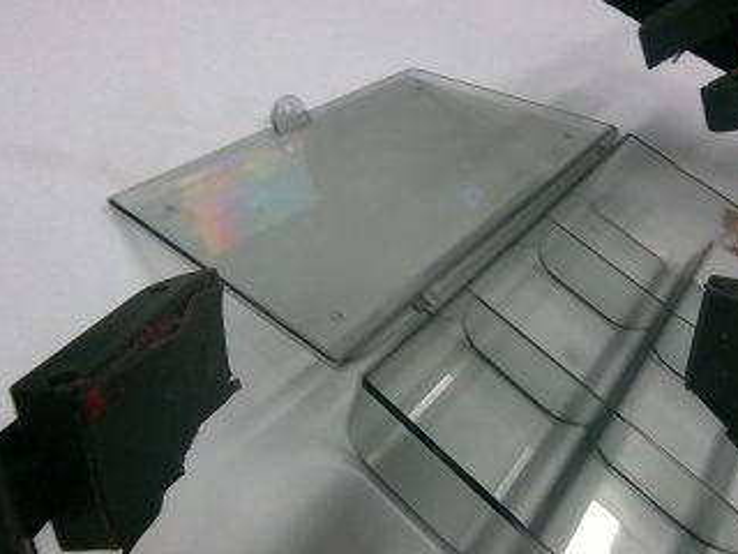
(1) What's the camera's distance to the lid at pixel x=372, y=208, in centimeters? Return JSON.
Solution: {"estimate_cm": 22.6}
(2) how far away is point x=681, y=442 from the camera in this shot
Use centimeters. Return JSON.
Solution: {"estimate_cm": 18.0}
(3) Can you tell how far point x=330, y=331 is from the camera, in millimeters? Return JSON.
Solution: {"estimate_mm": 185}
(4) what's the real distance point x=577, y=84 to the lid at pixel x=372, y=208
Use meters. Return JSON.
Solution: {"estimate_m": 0.204}
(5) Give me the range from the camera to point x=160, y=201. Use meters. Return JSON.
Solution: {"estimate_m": 0.206}
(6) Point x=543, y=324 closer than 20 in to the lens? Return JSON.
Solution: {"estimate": true}
